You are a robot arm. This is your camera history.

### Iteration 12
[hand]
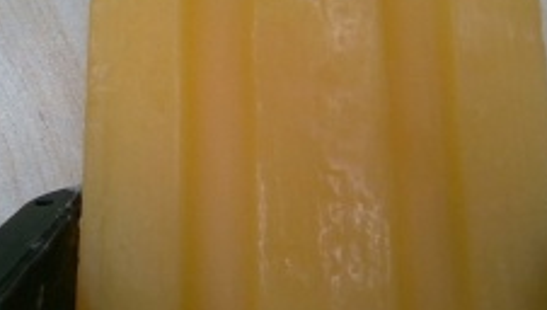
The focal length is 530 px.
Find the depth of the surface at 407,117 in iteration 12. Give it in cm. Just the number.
7.7

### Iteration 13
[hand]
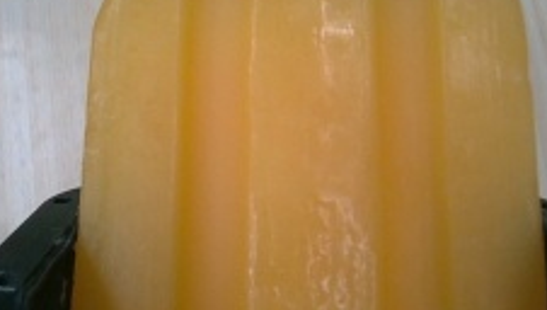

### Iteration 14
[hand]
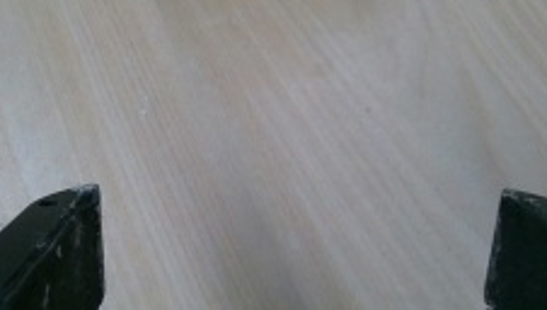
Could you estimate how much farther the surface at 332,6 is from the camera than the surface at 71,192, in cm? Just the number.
10.8
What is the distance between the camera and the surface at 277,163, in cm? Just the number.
17.5
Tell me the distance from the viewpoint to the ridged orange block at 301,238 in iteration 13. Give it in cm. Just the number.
7.4
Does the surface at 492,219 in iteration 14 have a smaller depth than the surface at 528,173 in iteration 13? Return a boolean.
false
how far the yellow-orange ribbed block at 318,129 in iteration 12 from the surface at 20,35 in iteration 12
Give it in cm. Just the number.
7.5
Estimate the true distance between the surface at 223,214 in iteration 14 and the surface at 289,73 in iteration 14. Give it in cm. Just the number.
5.5
